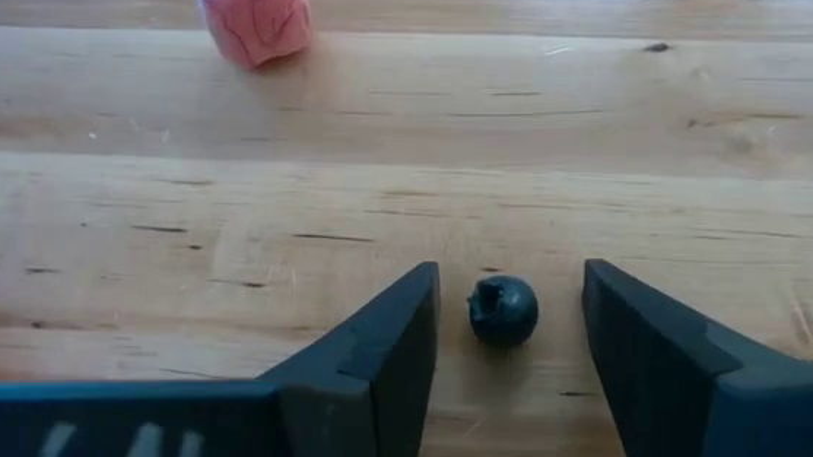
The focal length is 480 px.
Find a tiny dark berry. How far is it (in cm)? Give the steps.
Position in the image: (504, 310)
Edge pixels: (502, 275), (502, 346)
Size in pixels = 346 - 275 = 71 px
Actual size: about 1.5 cm
Distance from the camera = focal length * actual size / size in pixels = 480 * 1.5 / 71 = 10.1 cm
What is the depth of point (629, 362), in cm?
8.2
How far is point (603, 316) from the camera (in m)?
0.092
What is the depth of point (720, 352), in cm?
6.5
